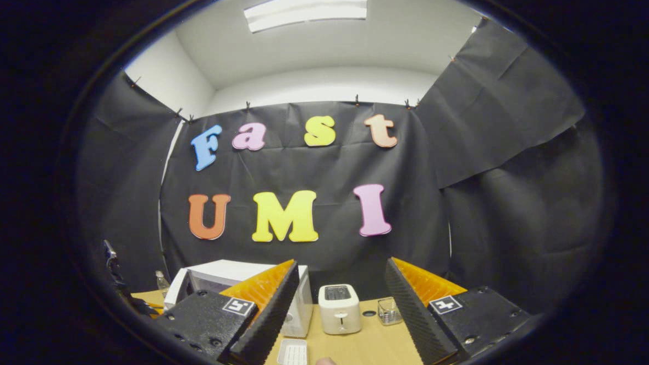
Input: Need depth of the spot at pixel <450, 241> from the camera. Answer in mm. A rough figure will do. Return JSON.
Output: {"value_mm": 789}
Input: What is the depth separation between the spot at pixel <315, 300> and the spot at pixel <362, 177>, the farther of the two (mm)? A rough figure will do. Return JSON.
Output: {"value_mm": 289}
Input: How far apart are the spot at pixel <481, 150> and the spot at pixel <469, 151> in real space, point to point (mm)? A rough figure will do. Return JSON.
Output: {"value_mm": 88}
Input: Estimate the camera's range to the spot at pixel <481, 150>. Answer in mm. A rough figure will do. Return JSON.
Output: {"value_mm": 534}
Input: Where along the depth axis is the spot at pixel <469, 151>, counting from the camera (mm)? A rough figure will do. Return JSON.
Output: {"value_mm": 623}
Input: What's the distance to the spot at pixel <199, 263> from the camera position (mm)? A rough figure will do. Return JSON.
Output: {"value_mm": 757}
Input: For this image, determine the depth of the spot at pixel <396, 285>. Answer in mm. A rough figure will do. Return JSON.
Output: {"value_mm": 107}
